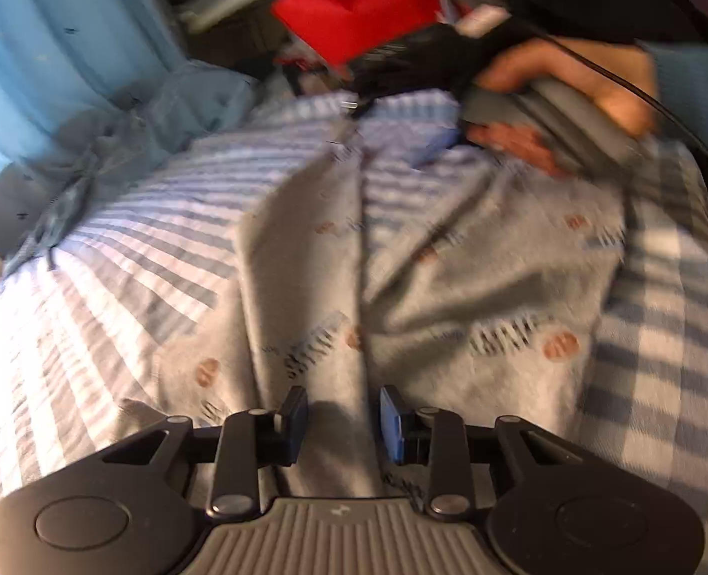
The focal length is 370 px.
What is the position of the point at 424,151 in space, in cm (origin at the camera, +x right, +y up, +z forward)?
(7.5, 14.5, 37.2)

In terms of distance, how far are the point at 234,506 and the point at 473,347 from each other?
14.0 cm

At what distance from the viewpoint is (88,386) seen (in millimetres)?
243

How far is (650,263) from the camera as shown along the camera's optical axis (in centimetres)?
17.4

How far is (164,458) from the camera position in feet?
0.22

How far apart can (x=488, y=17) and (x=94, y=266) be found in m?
0.55

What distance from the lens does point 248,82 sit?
795mm

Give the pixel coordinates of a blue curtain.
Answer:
[38, 76]

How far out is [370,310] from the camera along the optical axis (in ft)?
0.64

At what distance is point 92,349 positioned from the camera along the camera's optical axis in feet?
0.93

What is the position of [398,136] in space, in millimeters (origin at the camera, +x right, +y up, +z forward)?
(55, 187, 431)

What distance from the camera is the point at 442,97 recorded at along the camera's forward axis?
1.459ft

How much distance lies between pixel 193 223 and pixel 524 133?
370 mm

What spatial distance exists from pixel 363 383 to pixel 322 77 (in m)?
0.89

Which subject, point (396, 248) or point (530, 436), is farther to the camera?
point (396, 248)

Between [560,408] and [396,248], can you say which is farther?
[396,248]

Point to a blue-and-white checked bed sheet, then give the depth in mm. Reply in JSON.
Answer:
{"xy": [113, 286], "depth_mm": 365}

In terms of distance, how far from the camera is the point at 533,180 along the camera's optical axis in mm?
267

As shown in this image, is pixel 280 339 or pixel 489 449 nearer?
pixel 489 449

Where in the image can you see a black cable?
(662, 108)
